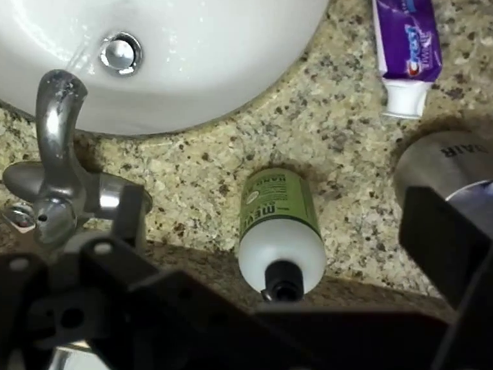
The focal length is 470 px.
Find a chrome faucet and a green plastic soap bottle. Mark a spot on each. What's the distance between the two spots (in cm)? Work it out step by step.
Chrome faucet: at (55, 126), depth ≈ 39.0 cm
Green plastic soap bottle: at (280, 227), depth ≈ 35.5 cm
Gap in the image plane ≈ 19.5 cm
Depth gap = 39.0 - 35.5 = 3.5 cm
Total distance = sqrt(gap in the image plane^2 + depth gap^2) = sqrt(19.5^2 + 3.5^2) = 19.8 cm
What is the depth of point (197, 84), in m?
0.56
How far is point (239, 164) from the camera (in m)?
0.46
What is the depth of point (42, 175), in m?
0.48
